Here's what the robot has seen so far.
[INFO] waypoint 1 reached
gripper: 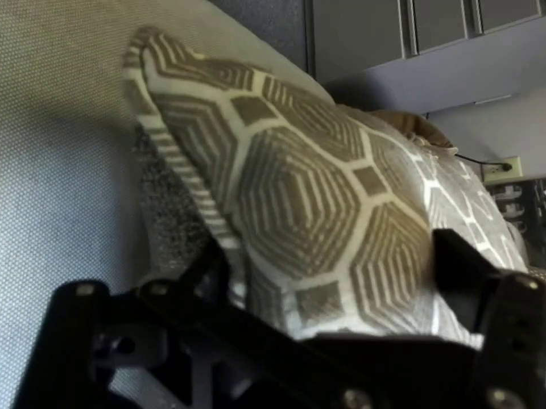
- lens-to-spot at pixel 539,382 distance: 3.0 inches
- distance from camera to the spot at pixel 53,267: 6.6 inches
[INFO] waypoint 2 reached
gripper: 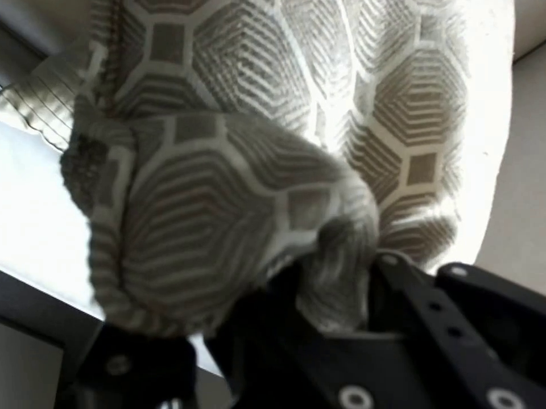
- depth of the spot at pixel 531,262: 20.2 inches
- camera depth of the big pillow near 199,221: 3.5 inches
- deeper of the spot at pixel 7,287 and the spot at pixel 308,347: the spot at pixel 7,287
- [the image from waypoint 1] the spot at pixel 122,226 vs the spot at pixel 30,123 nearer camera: the spot at pixel 30,123
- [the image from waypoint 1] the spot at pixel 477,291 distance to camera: 4.3 inches
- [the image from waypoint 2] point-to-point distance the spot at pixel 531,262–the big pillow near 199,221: 20.9 inches
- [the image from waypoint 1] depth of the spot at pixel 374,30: 46.2 inches
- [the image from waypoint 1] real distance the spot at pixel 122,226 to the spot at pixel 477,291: 6.0 inches
